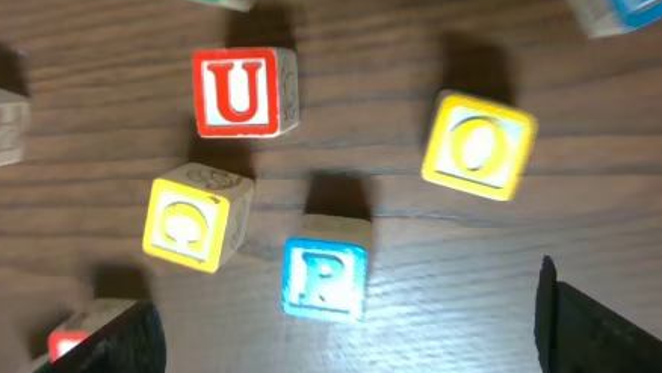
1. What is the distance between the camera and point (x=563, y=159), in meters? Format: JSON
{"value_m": 0.182}
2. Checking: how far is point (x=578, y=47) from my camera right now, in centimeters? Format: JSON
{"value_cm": 17.2}
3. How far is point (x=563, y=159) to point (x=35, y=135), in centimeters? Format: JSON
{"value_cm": 22.0}
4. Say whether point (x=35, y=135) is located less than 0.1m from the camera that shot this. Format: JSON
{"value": false}
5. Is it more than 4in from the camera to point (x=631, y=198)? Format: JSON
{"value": true}
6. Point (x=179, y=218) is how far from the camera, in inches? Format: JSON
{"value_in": 7.1}
